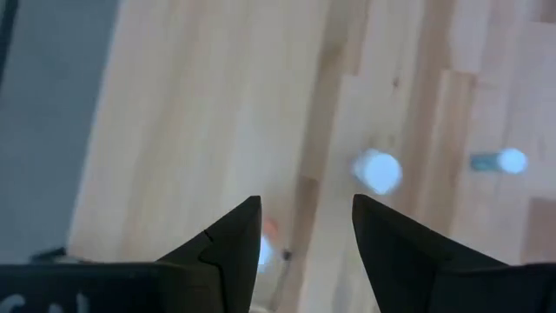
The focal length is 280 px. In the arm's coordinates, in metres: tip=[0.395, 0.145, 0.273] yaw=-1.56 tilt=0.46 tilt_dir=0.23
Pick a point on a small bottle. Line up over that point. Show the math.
Small bottle: at (375, 169)
Where the gripper would land: (310, 193)
Error right in the picture ≈ 0.068 m
Error up in the picture ≈ 0.027 m
Picture right, in the arm's axes = (cos(yaw), sin(yaw)) = (cos(-1.56), sin(-1.56)) = (0.011, -1.000)
Picture up, in the arm's axes = (-sin(yaw), cos(yaw)) = (1.000, 0.011)
Move = error right × picture right + error up × picture up = 0.068 × (0.011, -1.000) + 0.027 × (1.000, 0.011) = (0.028, -0.068) m
New position = tip + move = (0.395, 0.145) + (0.028, -0.068) = (0.423, 0.077) m
Distance to move = √(0.028² + (-0.068)²) = 0.074 m
Lined up to begin with (within 0.02 m)? 0.074 ≥ 0.02, so no
